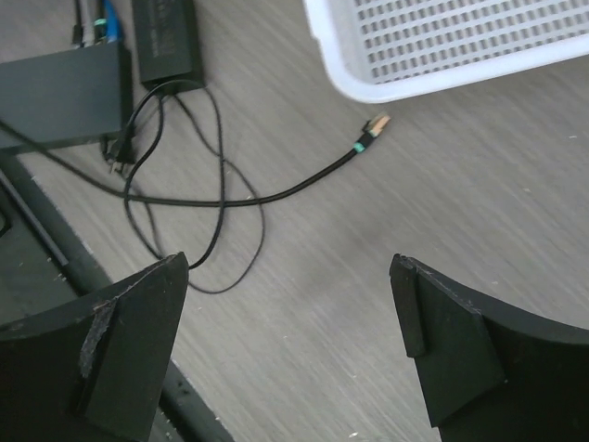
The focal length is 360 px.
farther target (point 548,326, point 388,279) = point 388,279
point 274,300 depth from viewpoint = 14 inches
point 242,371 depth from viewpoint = 14 inches
